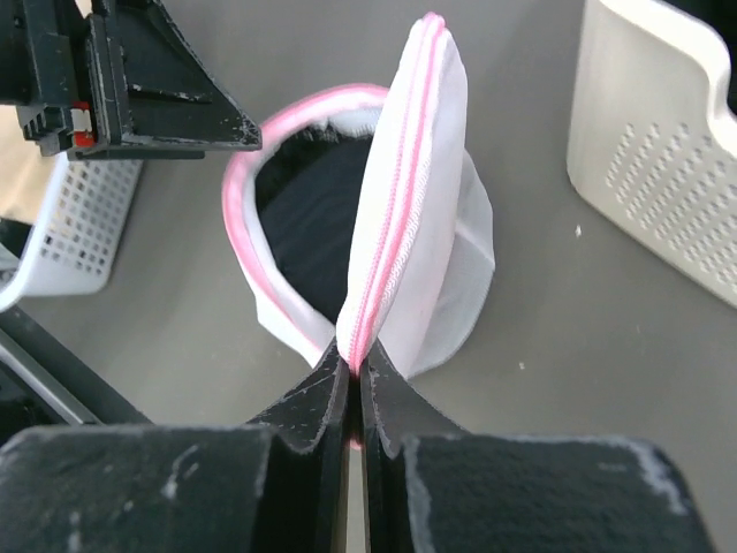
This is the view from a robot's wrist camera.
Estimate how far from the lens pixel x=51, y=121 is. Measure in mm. approximately 188 mm
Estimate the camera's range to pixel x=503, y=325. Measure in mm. approximately 326 mm
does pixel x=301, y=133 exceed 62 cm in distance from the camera no
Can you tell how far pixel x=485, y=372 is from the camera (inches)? approximately 12.6 in
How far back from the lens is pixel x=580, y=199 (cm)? approximately 33.2 cm
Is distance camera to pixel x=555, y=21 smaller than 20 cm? no
